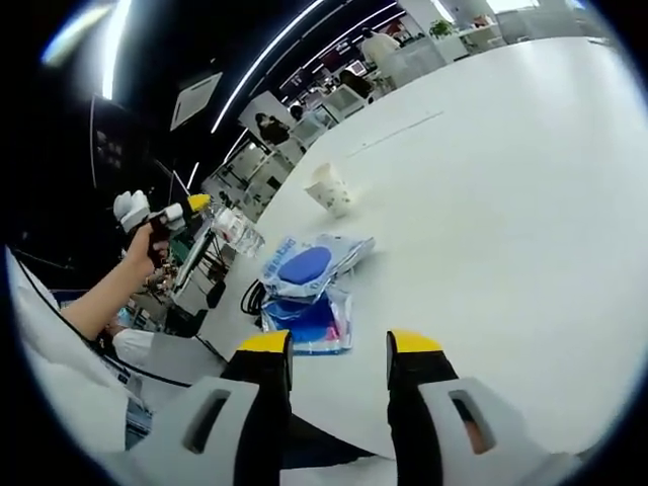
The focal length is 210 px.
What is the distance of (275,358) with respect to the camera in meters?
0.081

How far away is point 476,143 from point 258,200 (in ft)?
15.600

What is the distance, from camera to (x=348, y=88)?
2.100m

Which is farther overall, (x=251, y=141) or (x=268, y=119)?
(x=251, y=141)

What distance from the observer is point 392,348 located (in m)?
0.090

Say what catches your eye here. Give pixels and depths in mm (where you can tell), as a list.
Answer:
- flat white power strip [395,134]: 468 mm
- black cable [249,297]
- bottle [238,232]: 376 mm
- paper cup [329,188]: 339 mm

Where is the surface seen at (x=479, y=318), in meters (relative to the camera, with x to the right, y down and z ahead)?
(0.113, 0.064, 0.130)

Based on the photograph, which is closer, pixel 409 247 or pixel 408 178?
pixel 409 247

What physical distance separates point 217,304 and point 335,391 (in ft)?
1.803

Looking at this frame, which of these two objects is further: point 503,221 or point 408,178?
point 408,178

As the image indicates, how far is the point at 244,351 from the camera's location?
8.4 centimetres

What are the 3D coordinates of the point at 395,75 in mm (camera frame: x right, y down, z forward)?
(467, -1239, 1247)

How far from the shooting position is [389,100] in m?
0.749

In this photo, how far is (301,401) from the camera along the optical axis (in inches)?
7.15

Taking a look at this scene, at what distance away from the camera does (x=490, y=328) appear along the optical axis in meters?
0.118

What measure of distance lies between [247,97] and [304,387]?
585.8cm

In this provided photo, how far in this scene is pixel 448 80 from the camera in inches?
19.32
